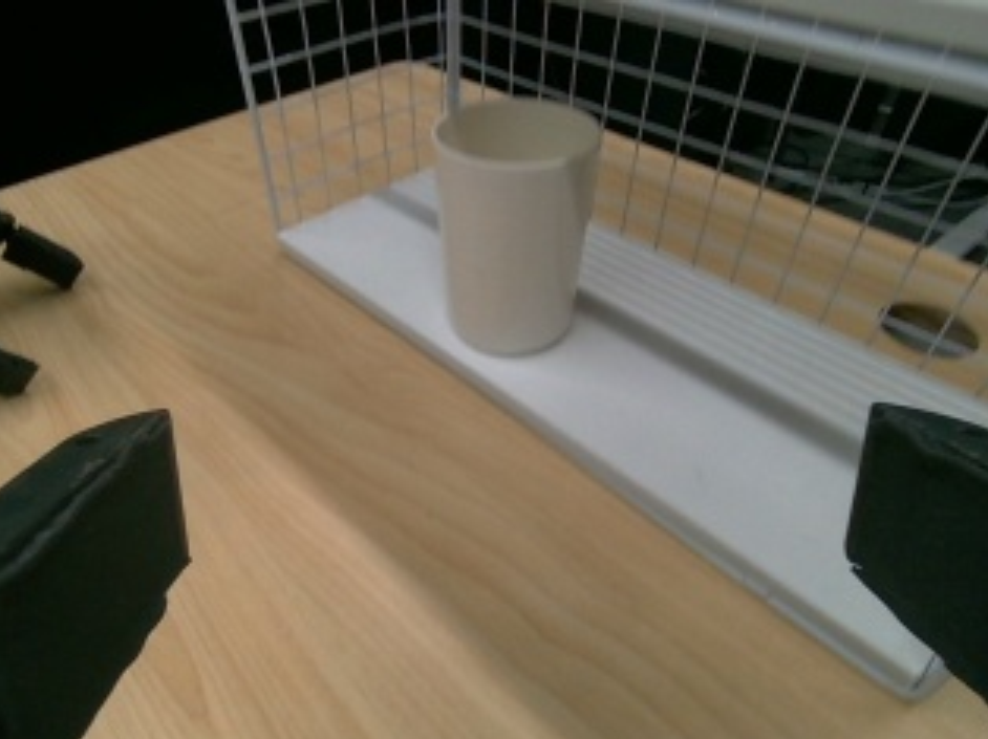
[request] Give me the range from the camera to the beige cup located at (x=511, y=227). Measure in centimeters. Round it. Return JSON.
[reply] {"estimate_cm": 28}
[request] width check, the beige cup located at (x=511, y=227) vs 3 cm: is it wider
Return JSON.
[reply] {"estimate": true}
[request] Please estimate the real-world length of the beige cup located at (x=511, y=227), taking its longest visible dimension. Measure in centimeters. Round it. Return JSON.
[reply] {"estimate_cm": 12}
